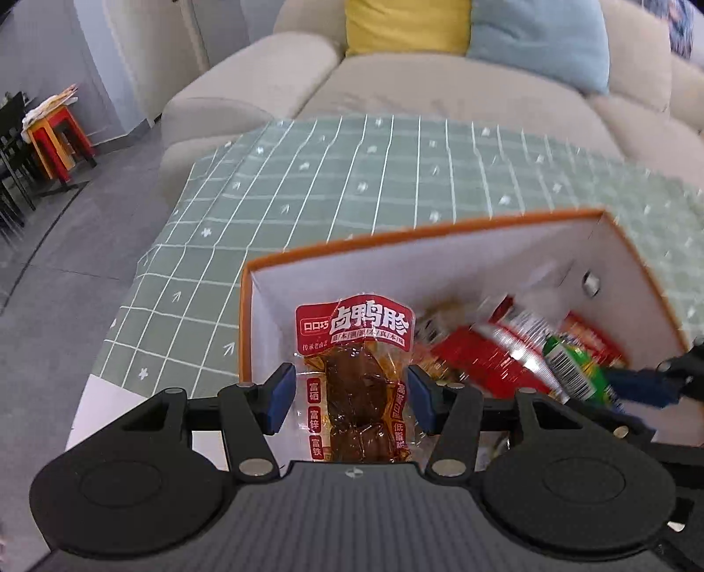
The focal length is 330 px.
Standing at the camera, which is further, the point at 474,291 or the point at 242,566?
the point at 474,291

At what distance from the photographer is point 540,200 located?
38.9 centimetres

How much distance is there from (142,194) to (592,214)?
1.600 m

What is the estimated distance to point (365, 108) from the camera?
1.826ft

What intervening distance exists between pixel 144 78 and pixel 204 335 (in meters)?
2.290

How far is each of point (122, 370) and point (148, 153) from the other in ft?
5.675

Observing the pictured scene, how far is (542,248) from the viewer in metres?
0.244

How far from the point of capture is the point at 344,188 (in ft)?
1.390

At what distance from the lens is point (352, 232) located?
375mm

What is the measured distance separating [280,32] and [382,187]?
91.9 cm

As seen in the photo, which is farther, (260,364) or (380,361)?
(260,364)

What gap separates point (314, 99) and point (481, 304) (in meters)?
0.586

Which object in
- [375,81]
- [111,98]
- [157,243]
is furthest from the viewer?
[111,98]

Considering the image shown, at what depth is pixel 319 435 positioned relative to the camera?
141 millimetres

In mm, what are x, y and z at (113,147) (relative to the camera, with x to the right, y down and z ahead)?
(-1590, -972, 1581)

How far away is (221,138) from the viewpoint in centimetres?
57.8

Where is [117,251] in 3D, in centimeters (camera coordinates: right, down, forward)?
(-92.7, -16.6, 103.7)

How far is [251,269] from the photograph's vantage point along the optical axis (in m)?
0.213

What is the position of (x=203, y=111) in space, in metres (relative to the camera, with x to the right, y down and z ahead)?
(-0.317, -0.387, 0.565)

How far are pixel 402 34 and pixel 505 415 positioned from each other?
3.377 feet

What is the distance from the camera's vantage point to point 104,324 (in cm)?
85.2

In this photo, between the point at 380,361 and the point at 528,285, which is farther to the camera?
the point at 528,285

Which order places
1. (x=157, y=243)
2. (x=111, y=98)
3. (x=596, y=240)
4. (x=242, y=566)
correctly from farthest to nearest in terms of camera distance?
(x=111, y=98)
(x=157, y=243)
(x=596, y=240)
(x=242, y=566)
